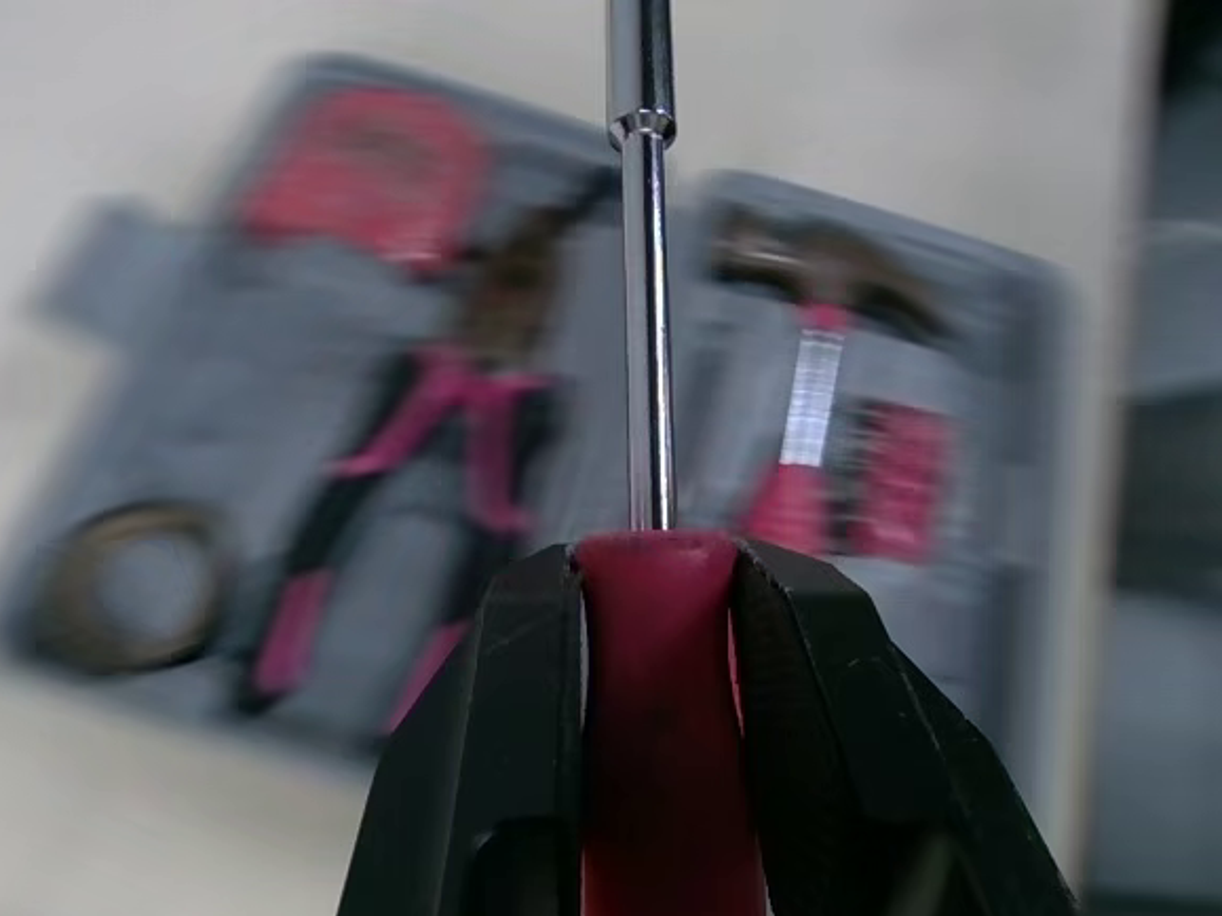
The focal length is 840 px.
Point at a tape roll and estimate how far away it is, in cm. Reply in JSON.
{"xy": [77, 627], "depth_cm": 19.1}
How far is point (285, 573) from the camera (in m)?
0.20
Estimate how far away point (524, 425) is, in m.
0.22
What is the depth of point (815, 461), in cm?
22.4
